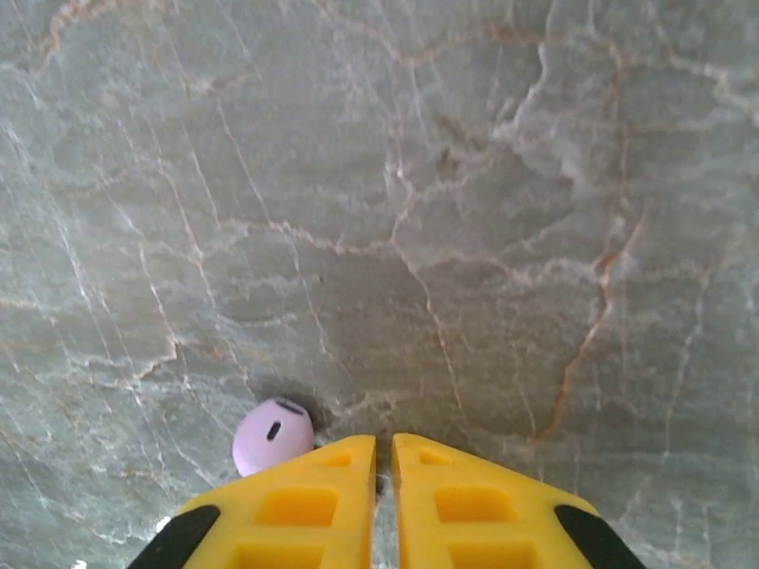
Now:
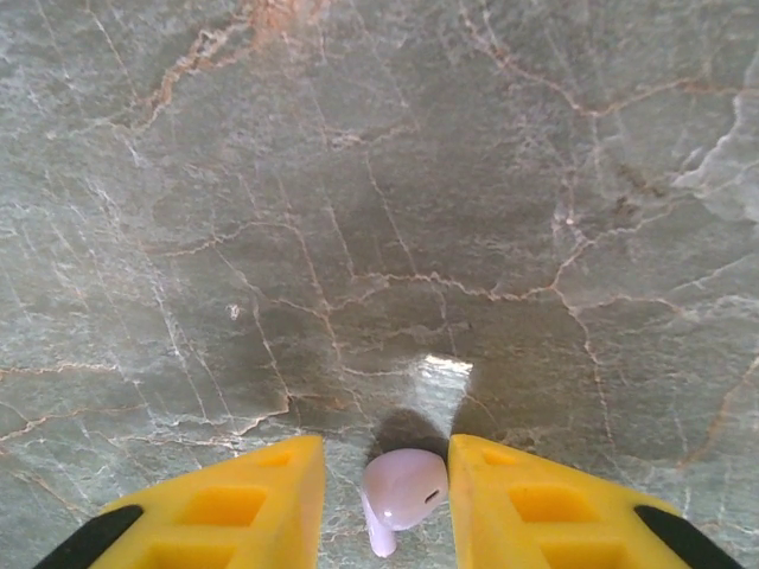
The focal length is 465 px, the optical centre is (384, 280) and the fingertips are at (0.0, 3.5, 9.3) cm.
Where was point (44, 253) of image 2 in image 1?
out of view
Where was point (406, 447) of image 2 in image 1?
[277, 401]
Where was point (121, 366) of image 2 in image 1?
[40, 304]
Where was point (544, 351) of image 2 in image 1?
[390, 310]
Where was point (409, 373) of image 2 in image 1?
[274, 326]
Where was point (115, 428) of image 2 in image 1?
[39, 365]
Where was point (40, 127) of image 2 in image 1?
out of view
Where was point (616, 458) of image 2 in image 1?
[468, 430]
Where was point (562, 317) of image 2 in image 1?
[403, 274]
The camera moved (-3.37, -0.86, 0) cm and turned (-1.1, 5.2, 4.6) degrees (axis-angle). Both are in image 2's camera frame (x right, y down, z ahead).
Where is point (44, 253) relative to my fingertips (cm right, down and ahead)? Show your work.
Match in image 1: out of view, so can't triangulate
Depth ≈ 9.5 cm
Right of the camera = (x - centre x) · depth / focal length = (44 - 384) · 9.5 / 465 = -6.9 cm
Down from the camera = (y - centre y) · depth / focal length = (253 - 280) · 9.5 / 465 = -0.6 cm
Offset = (right, down, depth) - fingertips = (-6.9, -0.6, 9.5) - (0.0, 3.5, 9.3) = (-6.9, -4.1, 0.2) cm
Would closing now pinch that exact spot? no
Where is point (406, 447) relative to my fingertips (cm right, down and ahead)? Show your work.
Match in image 1: (277, 401)
Lens distortion: small
Without the rotation = (277, 401) rotated by (1.1, -5.2, -4.6) degrees = (242, 404)
Disparity in x = 242 - 406 = -164 px
Pixels from centre = 242 - 384 = -142 px
Depth = (focal length · move right - pixels from centre · move ahead) / disparity = (465 · (-3.37) - (-142) · 0) / (-164) = (-1567.05 - 0) / (-164) = -1567.05 / (-164) = 9.6 cm
Right of the camera = (x - centre x) · depth / focal length = (406 - 384) · 9.6 / 465 = 0.5 cm
Down from the camera = (y - centre y) · depth / focal length = (447 - 280) · 9.6 / 465 = 3.4 cm
Offset = (right, down, depth) - fingertips = (0.5, 3.4, 9.6) - (0.0, 3.5, 9.3) = (0.5, -0.1, 0.3) cm
Would closing now pinch that exact spot? yes
